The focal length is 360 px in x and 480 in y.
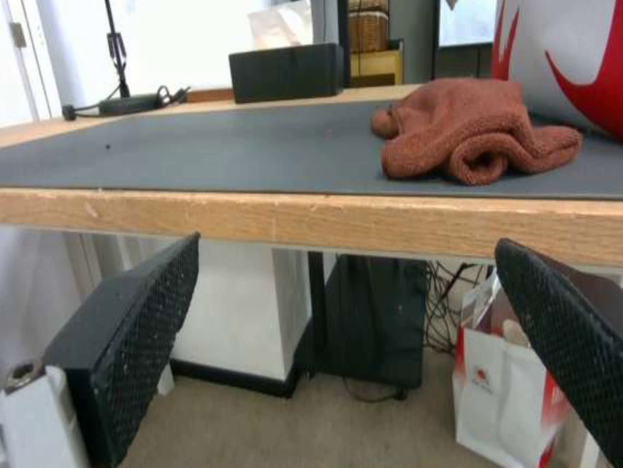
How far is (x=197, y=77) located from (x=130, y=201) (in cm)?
79.1

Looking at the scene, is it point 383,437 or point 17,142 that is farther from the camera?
point 383,437

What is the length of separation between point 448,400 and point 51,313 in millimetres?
1196

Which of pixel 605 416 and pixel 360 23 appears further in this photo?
pixel 360 23

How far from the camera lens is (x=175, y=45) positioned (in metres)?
0.974

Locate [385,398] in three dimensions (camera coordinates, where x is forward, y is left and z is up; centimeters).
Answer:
(111.5, -23.5, -39.0)

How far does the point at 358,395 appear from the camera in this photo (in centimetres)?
113.6

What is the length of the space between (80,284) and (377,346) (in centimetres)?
97.3

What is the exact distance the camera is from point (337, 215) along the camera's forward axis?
226 mm

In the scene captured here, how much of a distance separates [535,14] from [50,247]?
1.218 metres

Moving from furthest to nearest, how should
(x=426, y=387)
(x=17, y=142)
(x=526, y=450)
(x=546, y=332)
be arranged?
(x=426, y=387) → (x=526, y=450) → (x=17, y=142) → (x=546, y=332)

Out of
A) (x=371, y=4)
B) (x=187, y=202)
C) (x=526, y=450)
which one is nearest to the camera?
(x=187, y=202)

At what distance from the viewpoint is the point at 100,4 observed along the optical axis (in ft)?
3.281

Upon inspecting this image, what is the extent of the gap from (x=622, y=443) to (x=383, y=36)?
2.536 meters

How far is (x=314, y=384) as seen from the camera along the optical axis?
1200 millimetres

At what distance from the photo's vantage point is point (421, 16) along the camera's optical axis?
2.472 metres

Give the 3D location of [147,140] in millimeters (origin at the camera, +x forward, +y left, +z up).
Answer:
(474, 220, 94)

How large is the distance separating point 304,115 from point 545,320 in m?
0.470

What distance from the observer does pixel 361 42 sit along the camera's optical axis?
227.1 cm

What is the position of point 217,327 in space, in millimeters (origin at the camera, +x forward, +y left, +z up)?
(1203, 319, -239)

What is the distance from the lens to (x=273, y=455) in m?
1.019

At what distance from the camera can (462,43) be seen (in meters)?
2.216

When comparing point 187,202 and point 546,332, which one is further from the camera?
point 187,202
